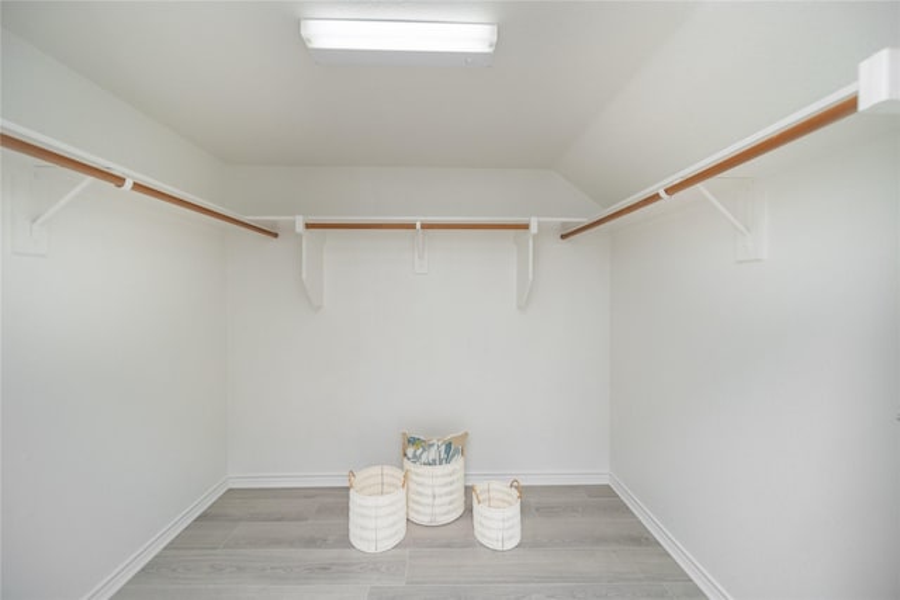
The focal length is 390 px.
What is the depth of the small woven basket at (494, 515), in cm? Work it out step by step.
Opposite edges: (497, 480), (497, 551)
Actual span ≈ 33.4 cm
Span in pixels = 551 - 480 = 71 px
Depth = focal length * actual span / span in pixels = 390 * 33.4 / 71 = 183.5 cm
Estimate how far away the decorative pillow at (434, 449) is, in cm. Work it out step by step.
Opposite edges: (402, 449), (465, 448)
Actual span ≈ 35.7 cm
Span in pixels = sqrt((465 - 402)^2 + (449 - 448)^2) = 63 px
Depth = focal length * actual span / span in pixels = 390 * 35.7 / 63 = 221.0 cm
